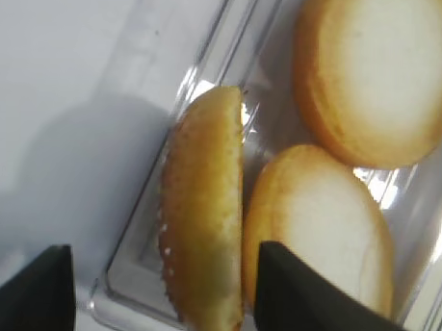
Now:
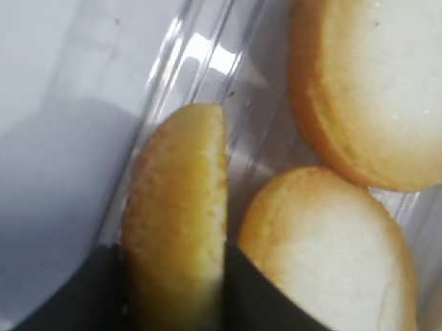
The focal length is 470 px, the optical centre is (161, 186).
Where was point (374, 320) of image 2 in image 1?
[358, 270]
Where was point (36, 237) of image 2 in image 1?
[80, 203]
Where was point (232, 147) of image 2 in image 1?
[244, 136]
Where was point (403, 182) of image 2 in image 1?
[380, 159]
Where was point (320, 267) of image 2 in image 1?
[315, 217]
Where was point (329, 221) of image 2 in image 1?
[323, 184]
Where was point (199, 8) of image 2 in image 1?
[221, 25]
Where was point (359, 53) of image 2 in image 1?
[346, 55]
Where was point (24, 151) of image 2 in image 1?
[75, 132]
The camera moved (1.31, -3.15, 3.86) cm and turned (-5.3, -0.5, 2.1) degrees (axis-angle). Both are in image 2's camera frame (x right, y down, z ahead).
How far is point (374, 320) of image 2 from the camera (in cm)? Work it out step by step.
In image 1: (358, 270)
Lens distortion: small
Corrected for the turn = (358, 270) rotated by (5.3, 0.5, -2.1) degrees = (363, 219)
Parallax in y = 219 - 320 = -101 px
Pixels from centre = 219 - 186 = 33 px
Depth = (focal length * move down - pixels from centre * move ahead) / parallax = (470 * (-3.15) - 33 * 3.86) / (-101) = (-1480.5 - 127.38) / (-101) = -1607.88 / (-101) = 15.9 cm
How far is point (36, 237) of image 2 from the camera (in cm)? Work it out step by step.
In image 1: (80, 203)
Lens distortion: small
Corrected for the turn = (80, 203) rotated by (5.3, 0.5, -2.1) degrees = (84, 162)
Parallax in y = 162 - 237 = -75 px
Pixels from centre = 162 - 186 = -24 px
Depth = (focal length * move down - pixels from centre * move ahead) / parallax = (470 * (-3.15) - (-24) * 3.86) / (-75) = (-1480.5 - (-92.64)) / (-75) = -1387.86 / (-75) = 18.5 cm
